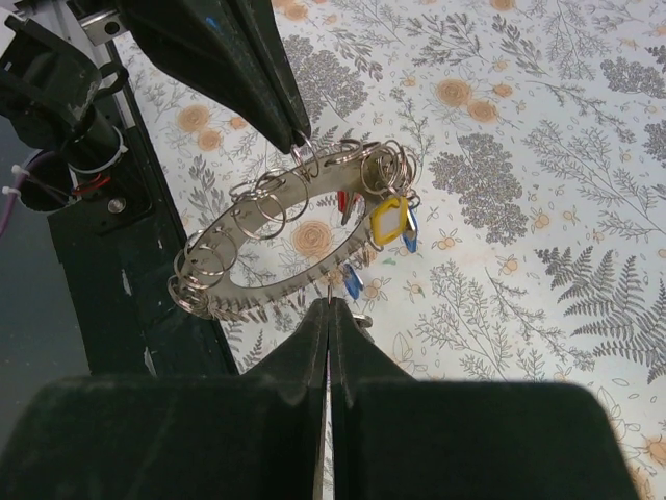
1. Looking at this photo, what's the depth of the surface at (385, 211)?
Maybe 215 millimeters.
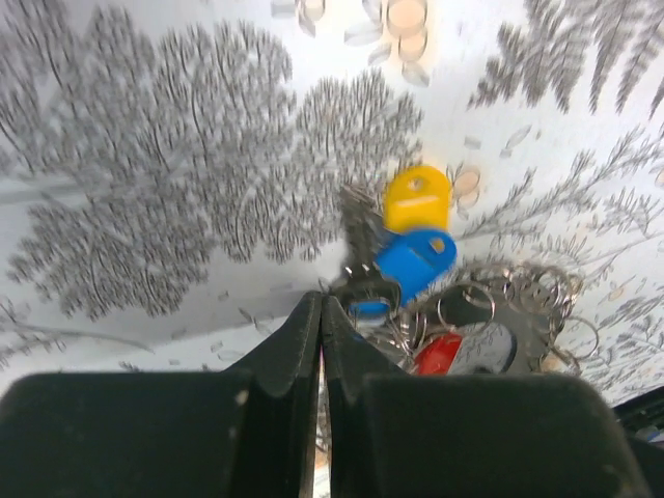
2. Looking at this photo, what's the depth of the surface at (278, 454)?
Maybe 54 millimeters.
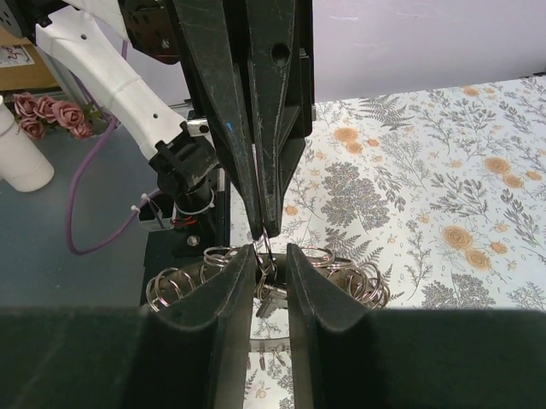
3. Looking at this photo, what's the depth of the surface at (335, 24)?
Maybe 664 millimeters.
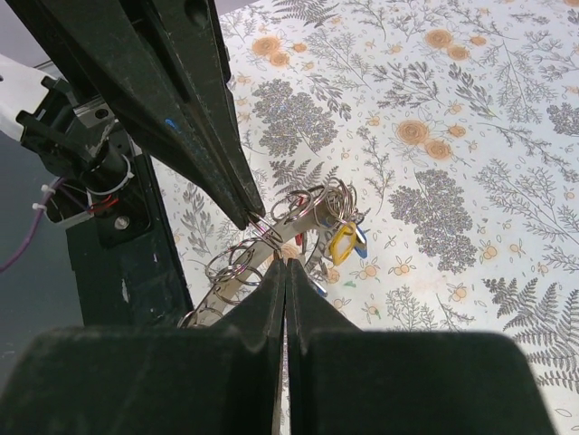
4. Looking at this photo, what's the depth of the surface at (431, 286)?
Maybe 376 millimeters.
